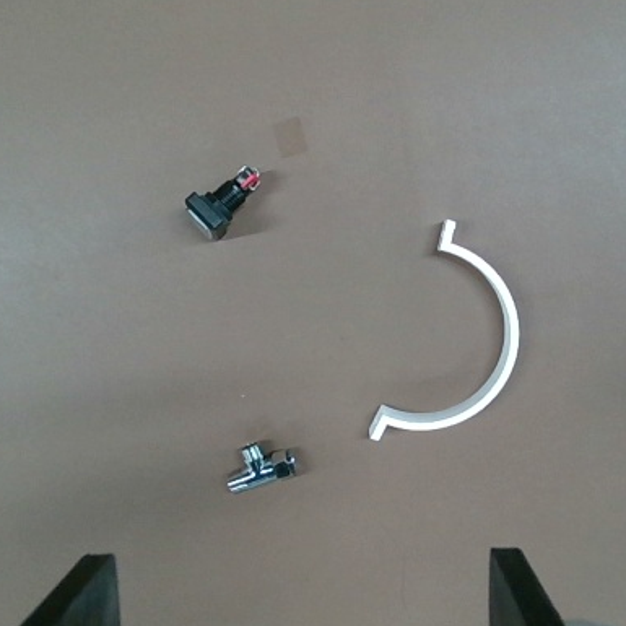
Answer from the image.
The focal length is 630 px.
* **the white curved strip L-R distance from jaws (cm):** right by 6.8
